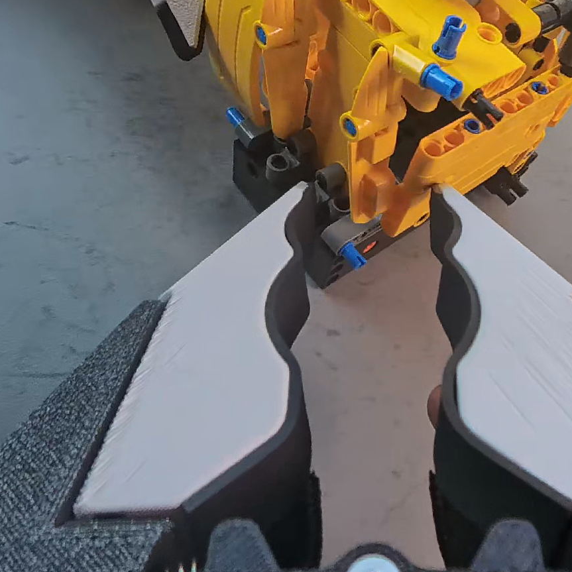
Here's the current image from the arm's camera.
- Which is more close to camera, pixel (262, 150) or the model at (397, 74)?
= model at (397, 74)
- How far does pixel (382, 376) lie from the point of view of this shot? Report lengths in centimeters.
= 18.2
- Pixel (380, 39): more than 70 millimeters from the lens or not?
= yes
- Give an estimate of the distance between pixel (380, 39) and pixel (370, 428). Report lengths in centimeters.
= 11.8
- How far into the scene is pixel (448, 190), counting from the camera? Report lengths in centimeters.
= 12.3
